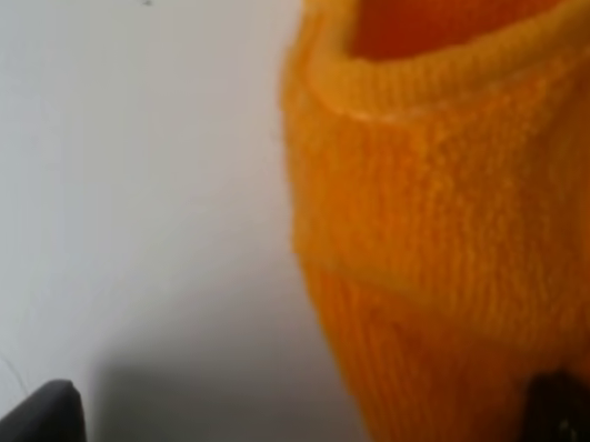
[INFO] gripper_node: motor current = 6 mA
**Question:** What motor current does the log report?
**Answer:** The log reports a motor current of 6 mA.

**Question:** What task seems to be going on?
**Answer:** Possibly picking up a piece of cloth

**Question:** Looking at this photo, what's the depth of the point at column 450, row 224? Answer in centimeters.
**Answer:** 10.2

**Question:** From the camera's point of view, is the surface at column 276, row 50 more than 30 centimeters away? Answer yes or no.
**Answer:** No.

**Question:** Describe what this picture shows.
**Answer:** A blurry close-up of a ribbed orange fabric item with an open, banded edge, against a pale surface, with dark gripper tips at the bottom corners.

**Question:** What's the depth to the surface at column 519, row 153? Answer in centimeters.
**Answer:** 10.0

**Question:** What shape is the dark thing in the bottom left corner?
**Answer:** It has a rounded, blunt tip.

